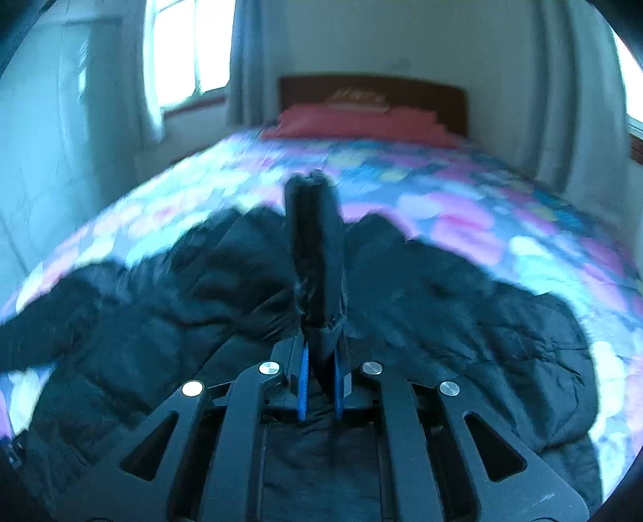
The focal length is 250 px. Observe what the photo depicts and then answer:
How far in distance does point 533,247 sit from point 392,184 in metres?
0.32

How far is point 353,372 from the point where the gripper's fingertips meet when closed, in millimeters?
52

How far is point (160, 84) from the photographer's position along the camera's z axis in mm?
1387

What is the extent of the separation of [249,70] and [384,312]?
1.62m

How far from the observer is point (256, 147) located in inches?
36.48

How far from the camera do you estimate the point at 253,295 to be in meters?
0.20

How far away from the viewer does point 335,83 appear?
1.23m

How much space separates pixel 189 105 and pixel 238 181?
5.037ft

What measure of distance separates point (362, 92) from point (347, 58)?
16.91 inches

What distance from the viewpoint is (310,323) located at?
8.7cm

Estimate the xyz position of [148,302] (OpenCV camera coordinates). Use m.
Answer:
(-0.162, 0.038, 0.188)

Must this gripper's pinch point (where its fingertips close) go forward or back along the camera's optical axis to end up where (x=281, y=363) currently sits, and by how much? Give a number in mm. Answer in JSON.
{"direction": "back", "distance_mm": 47}

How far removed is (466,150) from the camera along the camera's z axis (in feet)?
3.11

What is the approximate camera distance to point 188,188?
0.54 m

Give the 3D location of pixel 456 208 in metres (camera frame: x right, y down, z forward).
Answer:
(0.249, -0.100, 0.411)

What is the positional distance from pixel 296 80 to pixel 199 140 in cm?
86.4

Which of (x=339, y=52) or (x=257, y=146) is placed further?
(x=339, y=52)

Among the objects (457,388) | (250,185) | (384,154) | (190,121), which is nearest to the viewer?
(457,388)

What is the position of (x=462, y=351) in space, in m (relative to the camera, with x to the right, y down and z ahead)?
(0.106, 0.068, 0.158)

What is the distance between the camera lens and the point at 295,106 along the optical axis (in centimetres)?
127.3

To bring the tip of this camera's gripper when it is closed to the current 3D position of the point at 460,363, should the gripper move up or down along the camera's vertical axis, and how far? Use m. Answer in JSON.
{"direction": "down", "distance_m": 0.039}

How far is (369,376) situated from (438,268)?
19.6 centimetres

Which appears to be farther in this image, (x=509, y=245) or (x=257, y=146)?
(x=257, y=146)

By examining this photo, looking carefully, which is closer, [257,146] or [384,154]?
[384,154]

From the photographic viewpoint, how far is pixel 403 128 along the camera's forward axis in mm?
1011

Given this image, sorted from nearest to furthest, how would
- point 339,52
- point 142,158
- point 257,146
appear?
1. point 257,146
2. point 339,52
3. point 142,158

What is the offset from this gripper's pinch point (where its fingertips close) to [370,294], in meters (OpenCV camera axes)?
(0.040, -0.008, 0.083)
